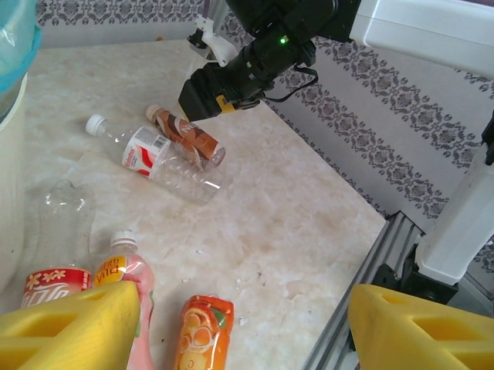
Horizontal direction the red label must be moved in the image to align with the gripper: right.
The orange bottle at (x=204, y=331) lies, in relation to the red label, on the right side of it in the image.
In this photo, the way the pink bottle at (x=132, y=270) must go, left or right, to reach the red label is left.
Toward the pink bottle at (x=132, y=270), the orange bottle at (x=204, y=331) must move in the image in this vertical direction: up.
